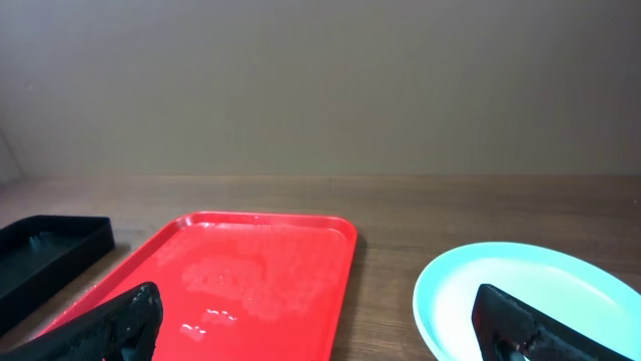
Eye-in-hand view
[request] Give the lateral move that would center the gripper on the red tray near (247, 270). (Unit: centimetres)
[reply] To line the gripper up with the red tray near (247, 270), it needs to move 8.9 cm left.
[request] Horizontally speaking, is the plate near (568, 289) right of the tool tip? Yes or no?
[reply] yes
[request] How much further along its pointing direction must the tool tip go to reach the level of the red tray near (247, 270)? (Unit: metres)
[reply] Depth-wise, along the approach, the red tray near (247, 270) lies in front of the fingers by 0.250 m.
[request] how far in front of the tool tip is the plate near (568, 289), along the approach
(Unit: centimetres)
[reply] Measured along the approach axis, the fingertips are short of the plate near (568, 289) by 17.4 cm.
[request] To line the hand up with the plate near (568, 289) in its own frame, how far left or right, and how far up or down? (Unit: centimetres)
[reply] The sideways and vertical offset from the gripper's axis to the plate near (568, 289) is 24.6 cm right and 15.9 cm down.
